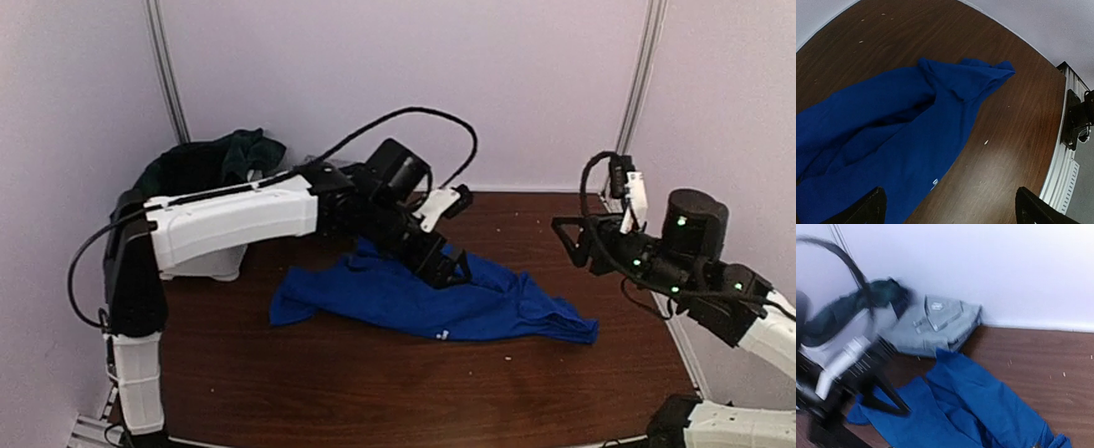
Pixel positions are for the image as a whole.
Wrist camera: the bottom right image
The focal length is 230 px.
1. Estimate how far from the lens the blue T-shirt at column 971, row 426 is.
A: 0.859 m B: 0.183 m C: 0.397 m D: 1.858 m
C: 0.397 m
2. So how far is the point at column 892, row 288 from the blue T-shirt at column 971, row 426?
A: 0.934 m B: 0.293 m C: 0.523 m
C: 0.523 m
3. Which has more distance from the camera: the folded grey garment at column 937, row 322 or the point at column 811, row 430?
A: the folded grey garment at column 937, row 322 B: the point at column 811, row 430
A: the folded grey garment at column 937, row 322
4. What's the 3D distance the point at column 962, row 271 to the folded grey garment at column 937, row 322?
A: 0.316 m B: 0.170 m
B: 0.170 m
